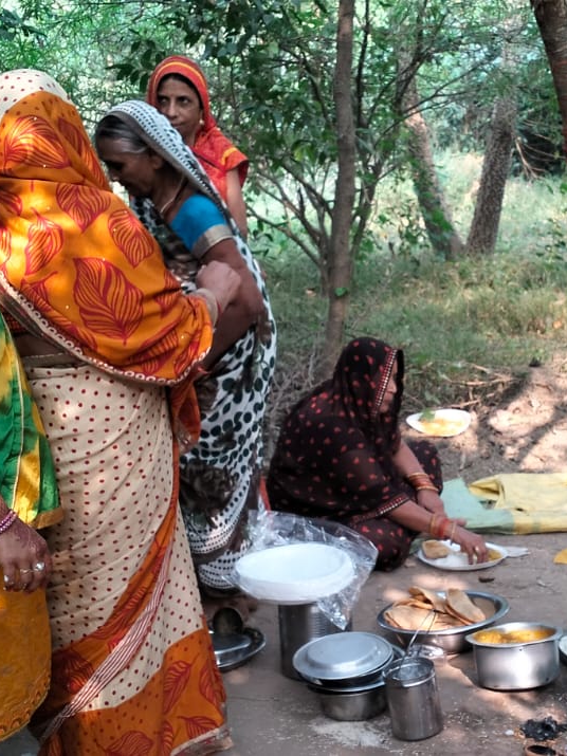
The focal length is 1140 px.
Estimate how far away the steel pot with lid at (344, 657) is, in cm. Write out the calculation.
Opposite edges: (292, 662), (397, 656)
Physical span ≈ 29.9 cm
Span in pixels = sqrt((397 - 292)^2 + (662 - 656)^2) = 105 px
Distance from the camera = focal length * physical span / span in pixels = 1140 * 29.9 / 105 = 324.6 cm
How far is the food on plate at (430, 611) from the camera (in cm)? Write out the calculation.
Opposite edges: (386, 613), (486, 618)
Physical span ≈ 32.4 cm
Span in pixels = sqrt((486 - 386)^2 + (618 - 613)^2) = 100 px
Distance from the camera = focal length * physical span / span in pixels = 1140 * 32.4 / 100 = 369.4 cm
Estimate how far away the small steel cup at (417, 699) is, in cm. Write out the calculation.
Opposite edges: (406, 657), (420, 741)
Physical span ≈ 22.9 cm
Span in pixels = sqrt((420 - 406)^2 + (741 - 657)^2) = 85 px
Distance from the camera = focal length * physical span / span in pixels = 1140 * 22.9 / 85 = 307.1 cm
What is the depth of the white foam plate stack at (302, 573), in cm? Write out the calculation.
Opposite edges: (236, 580), (354, 567)
Physical span ≈ 36.3 cm
Span in pixels = sqrt((354 - 236)^2 + (580 - 567)^2) = 119 px
Distance from the camera = focal length * physical span / span in pixels = 1140 * 36.3 / 119 = 347.7 cm
